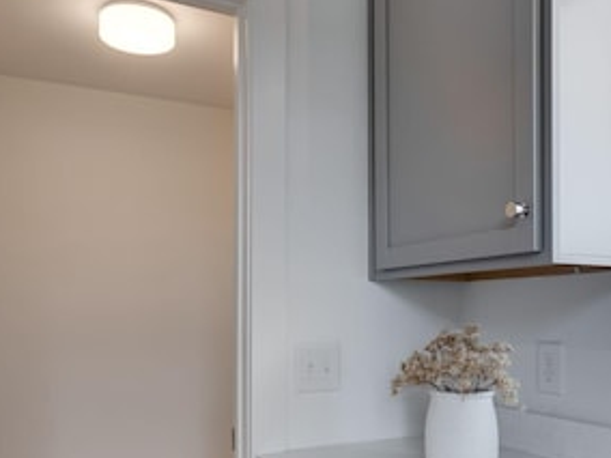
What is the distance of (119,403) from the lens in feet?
10.4

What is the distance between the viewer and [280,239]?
1567mm

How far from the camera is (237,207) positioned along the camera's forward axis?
159cm

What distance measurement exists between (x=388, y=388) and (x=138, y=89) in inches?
88.1

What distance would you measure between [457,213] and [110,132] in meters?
2.40

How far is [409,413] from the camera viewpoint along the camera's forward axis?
168 cm

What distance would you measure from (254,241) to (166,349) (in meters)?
1.96

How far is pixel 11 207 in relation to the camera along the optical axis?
10.1 ft

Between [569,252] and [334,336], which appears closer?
[569,252]

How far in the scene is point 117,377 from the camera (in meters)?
3.20

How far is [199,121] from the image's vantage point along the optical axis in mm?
3514

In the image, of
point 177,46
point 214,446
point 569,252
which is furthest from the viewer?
point 214,446

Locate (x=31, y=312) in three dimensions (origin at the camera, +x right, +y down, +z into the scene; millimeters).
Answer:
(-1288, 411, 3073)

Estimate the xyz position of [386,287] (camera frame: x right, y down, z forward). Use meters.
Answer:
(0.22, 0.16, 1.68)

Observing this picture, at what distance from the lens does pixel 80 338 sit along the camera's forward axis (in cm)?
315

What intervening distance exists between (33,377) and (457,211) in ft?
8.07

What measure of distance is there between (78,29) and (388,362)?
187cm

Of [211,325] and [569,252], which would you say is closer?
[569,252]

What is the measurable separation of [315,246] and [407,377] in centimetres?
43

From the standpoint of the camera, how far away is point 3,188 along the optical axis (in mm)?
3080

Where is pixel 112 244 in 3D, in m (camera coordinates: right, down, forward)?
(-0.95, 0.09, 3.26)

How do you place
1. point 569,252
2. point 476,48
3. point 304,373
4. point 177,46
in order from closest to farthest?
point 569,252
point 476,48
point 304,373
point 177,46

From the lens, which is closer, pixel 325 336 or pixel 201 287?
pixel 325 336
